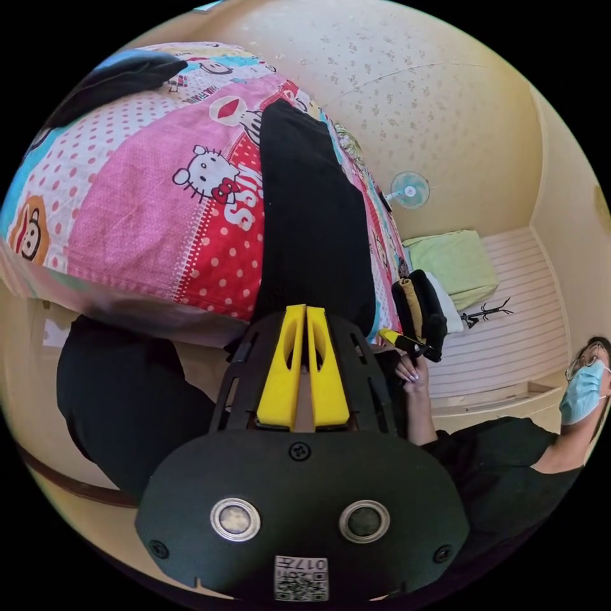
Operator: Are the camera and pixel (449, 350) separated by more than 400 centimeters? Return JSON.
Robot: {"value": false}
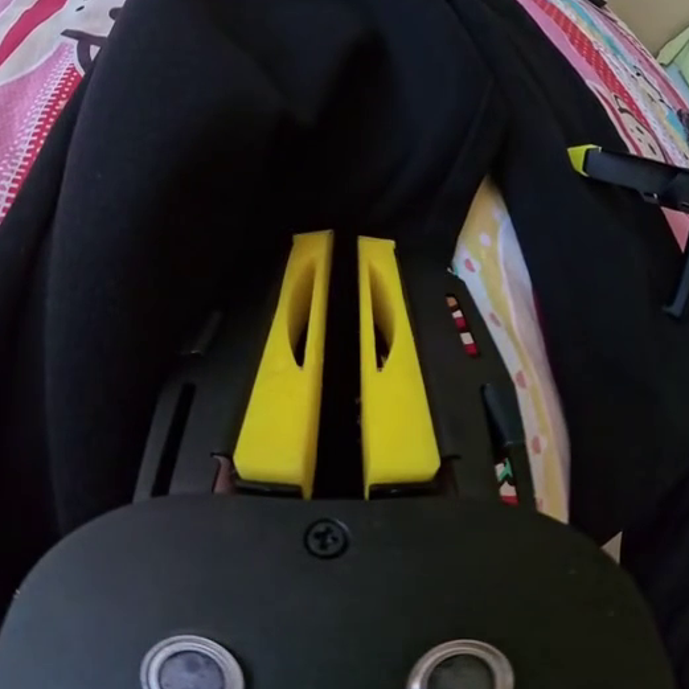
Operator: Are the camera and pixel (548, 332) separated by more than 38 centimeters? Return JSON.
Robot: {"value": false}
